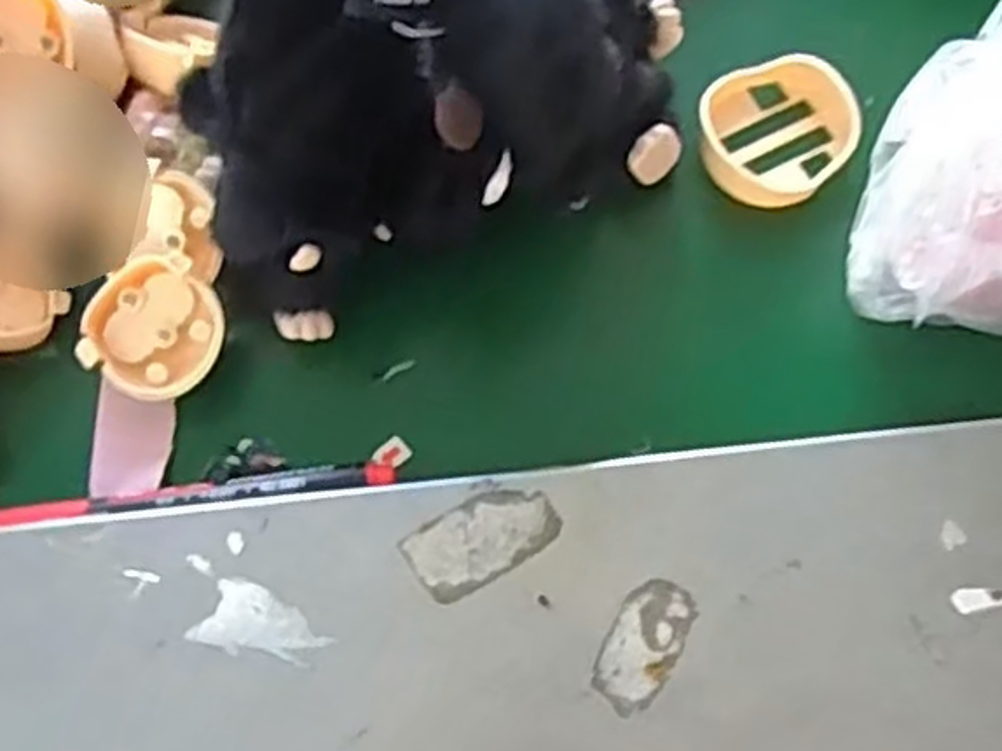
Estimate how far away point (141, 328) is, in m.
0.376
